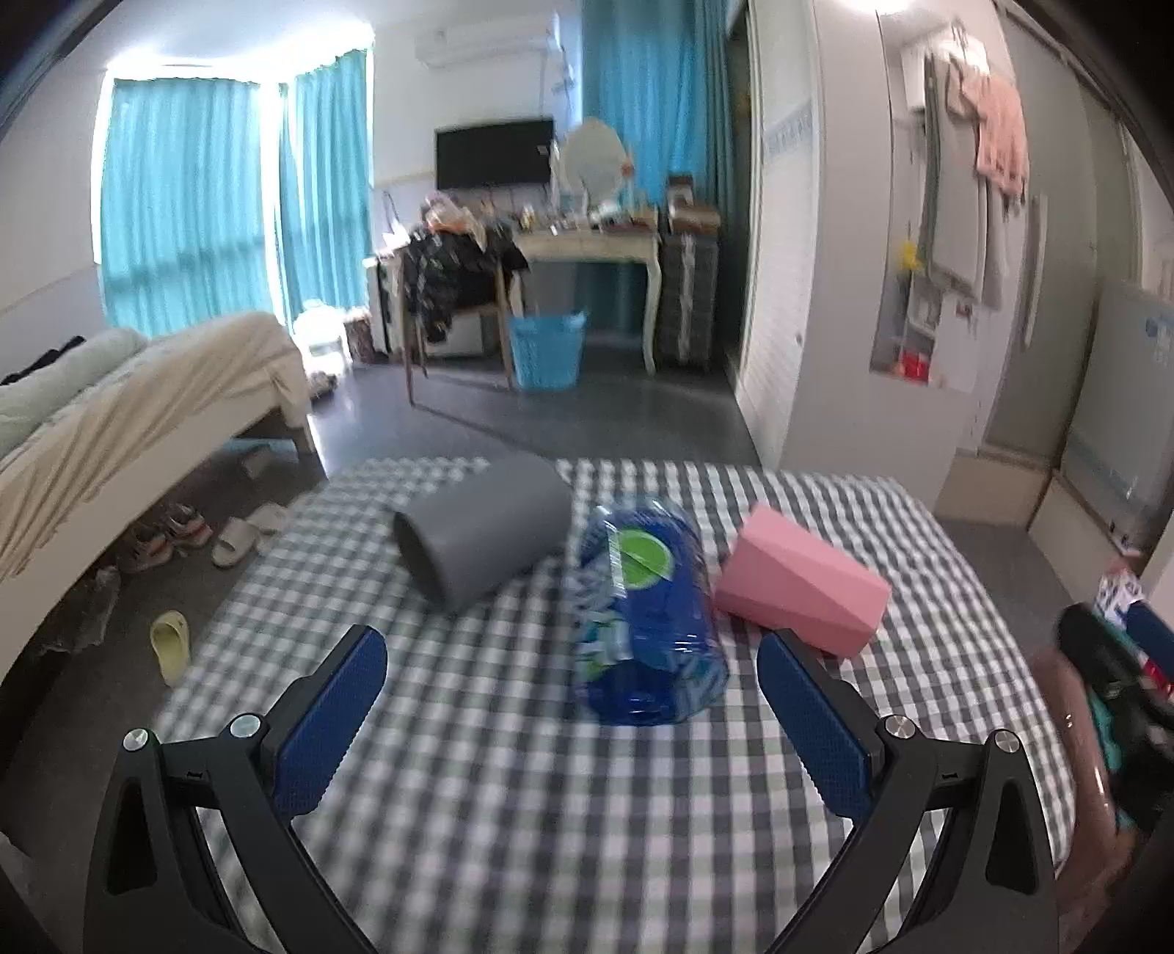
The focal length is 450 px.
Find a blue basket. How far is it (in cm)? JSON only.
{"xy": [548, 346], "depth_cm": 187.6}
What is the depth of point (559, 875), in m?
0.139
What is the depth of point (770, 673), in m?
0.095
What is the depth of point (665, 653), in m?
0.169
